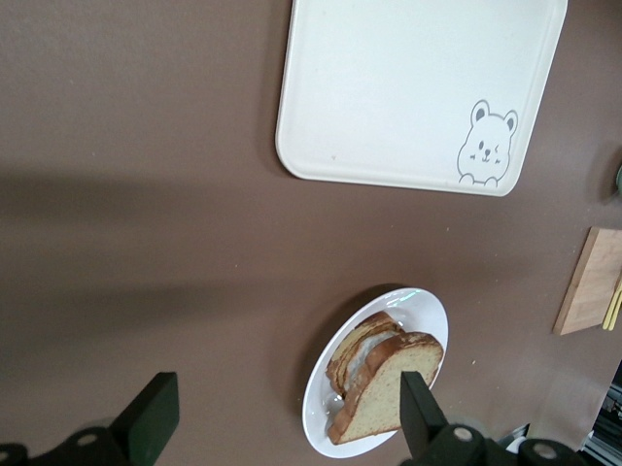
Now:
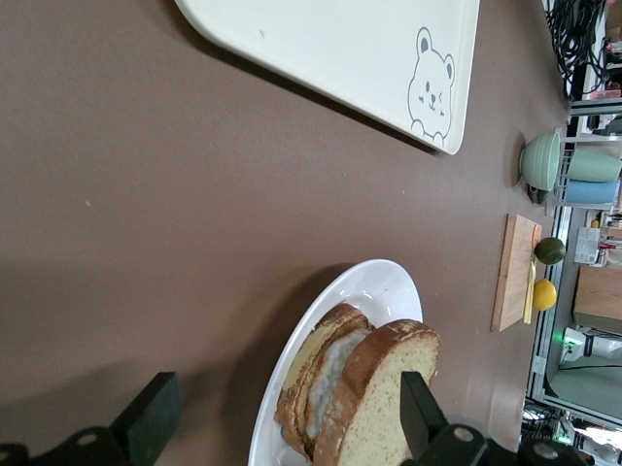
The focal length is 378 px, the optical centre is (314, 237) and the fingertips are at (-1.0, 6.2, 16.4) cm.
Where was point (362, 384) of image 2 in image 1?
[374, 369]
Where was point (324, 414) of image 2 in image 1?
[352, 379]
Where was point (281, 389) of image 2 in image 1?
[329, 360]
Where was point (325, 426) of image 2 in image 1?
[351, 387]
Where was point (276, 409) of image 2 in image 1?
[326, 370]
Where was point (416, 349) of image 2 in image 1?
[419, 353]
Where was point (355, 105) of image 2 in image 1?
[400, 184]
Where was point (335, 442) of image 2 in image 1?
[355, 397]
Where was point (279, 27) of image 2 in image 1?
[347, 150]
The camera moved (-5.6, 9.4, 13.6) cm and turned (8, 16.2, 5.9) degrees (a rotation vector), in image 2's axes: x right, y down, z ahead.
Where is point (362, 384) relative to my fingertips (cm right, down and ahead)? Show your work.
Match in image 1: (374, 369)
Lens distortion: small
With the camera's turn undone = (374, 369) rotated by (-8, -16.2, -5.9) degrees = (284, 428)
Shift in x = 284 − 362 = -78 px
Pixels from centre = 284 − 314 = -30 px
Depth = (focal length × move right − pixels from centre × move ahead) ÷ shift = (378 × (-5.6) − (-30) × 13.6) ÷ (-78) = (-2116.8 − (-408)) ÷ (-78) = -1708.8 ÷ (-78) = 21.9 cm
Right of the camera = (x − centre x) × depth ÷ focal length = (362 − 314) × 21.9 ÷ 378 = 2.8 cm
Down from the camera = (y − centre y) × depth ÷ focal length = (384 − 237) × 21.9 ÷ 378 = 8.5 cm
From the fingertips = (right, down, depth) − fingertips = (2.8, 8.5, 21.9) − (-1.0, 6.2, 16.4) = (3.8, 2.3, 5.5) cm
Between the fingers? no
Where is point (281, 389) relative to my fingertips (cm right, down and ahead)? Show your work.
Match in image 1: (329, 360)
Lens distortion: small
With the camera's turn undone = (329, 360) rotated by (-8, -16.2, -5.9) degrees = (235, 429)
Shift in x = 235 − 281 = -46 px
Pixels from centre = 235 − 314 = -79 px
Depth = (focal length × move right − pixels from centre × move ahead) ÷ shift = (378 × (-5.6) − (-79) × 13.6) ÷ (-46) = (-2116.8 − (-1074.4)) ÷ (-46) = -1042.4 ÷ (-46) = 22.7 cm
Right of the camera = (x − centre x) × depth ÷ focal length = (281 − 314) × 22.7 ÷ 378 = -2.0 cm
Down from the camera = (y − centre y) × depth ÷ focal length = (389 − 237) × 22.7 ÷ 378 = 9.1 cm
From the fingertips = (right, down, depth) − fingertips = (-2.0, 9.1, 22.7) − (-1.0, 6.2, 16.4) = (-1.0, 2.9, 6.3) cm
Between the fingers? no
